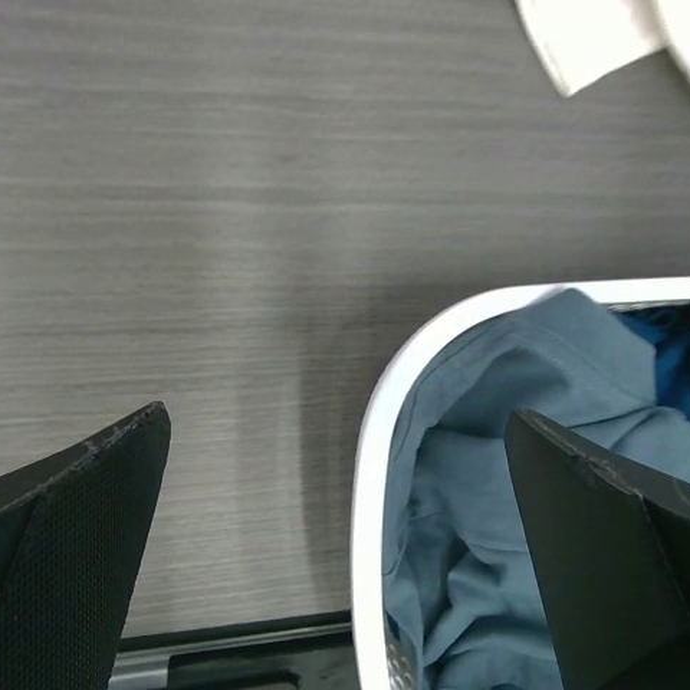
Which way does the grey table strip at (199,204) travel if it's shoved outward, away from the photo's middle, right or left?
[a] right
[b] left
b
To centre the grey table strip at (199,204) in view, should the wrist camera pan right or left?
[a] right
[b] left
b
